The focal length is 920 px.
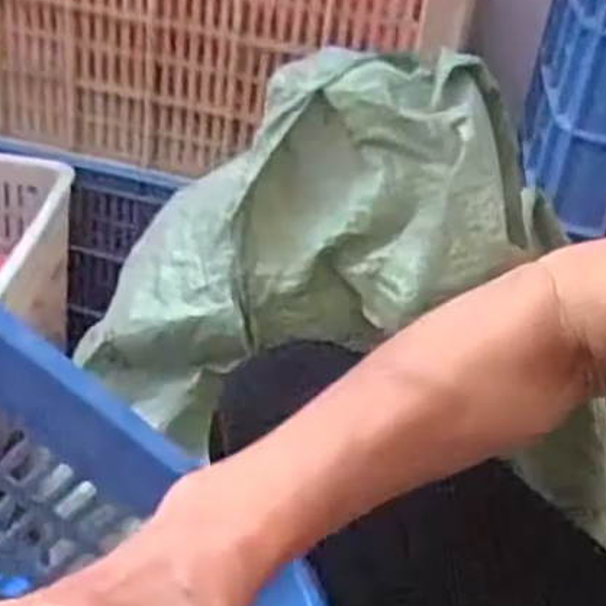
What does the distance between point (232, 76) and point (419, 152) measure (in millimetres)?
630

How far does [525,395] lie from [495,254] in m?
0.097

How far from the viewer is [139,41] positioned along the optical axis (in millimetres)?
1116

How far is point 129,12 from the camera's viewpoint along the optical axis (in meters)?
1.097

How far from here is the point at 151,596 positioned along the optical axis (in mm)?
273

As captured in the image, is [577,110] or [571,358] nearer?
[571,358]

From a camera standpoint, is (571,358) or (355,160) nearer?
(571,358)

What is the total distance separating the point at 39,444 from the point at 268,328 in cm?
16.6

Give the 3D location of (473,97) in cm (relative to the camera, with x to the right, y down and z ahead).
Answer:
(8.8, -10.6, 48.0)

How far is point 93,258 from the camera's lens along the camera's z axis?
3.837ft

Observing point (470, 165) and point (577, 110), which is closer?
point (470, 165)

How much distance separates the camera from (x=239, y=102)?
3.713ft

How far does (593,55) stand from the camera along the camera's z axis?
0.811 meters

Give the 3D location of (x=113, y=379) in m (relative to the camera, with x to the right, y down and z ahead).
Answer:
(-0.140, 0.057, 0.677)

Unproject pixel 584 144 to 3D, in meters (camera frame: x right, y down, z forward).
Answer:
(0.259, -0.146, 0.855)

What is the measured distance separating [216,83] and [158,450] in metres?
0.728

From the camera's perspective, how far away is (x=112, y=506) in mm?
484

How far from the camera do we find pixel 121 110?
117.2 cm

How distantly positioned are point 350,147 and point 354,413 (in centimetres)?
22.4

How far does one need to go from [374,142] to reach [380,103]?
0.075 ft

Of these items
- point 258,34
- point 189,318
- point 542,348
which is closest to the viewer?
point 542,348

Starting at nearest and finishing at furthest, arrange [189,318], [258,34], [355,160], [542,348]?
[542,348]
[355,160]
[189,318]
[258,34]

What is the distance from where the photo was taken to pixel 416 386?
37.1 centimetres
